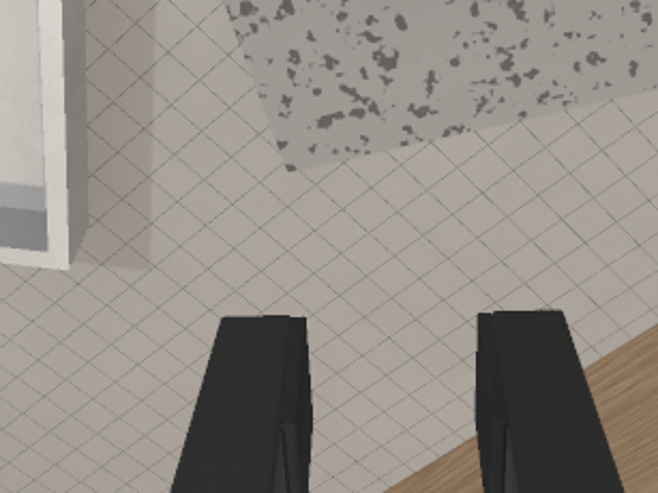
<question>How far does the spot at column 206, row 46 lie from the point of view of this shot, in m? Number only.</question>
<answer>0.304</answer>
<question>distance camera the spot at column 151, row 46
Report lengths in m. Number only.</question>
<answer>0.305</answer>
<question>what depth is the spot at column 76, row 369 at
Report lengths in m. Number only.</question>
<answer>0.384</answer>
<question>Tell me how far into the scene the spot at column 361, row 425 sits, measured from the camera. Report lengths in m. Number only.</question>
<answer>0.394</answer>
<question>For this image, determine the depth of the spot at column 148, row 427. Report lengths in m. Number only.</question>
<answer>0.400</answer>
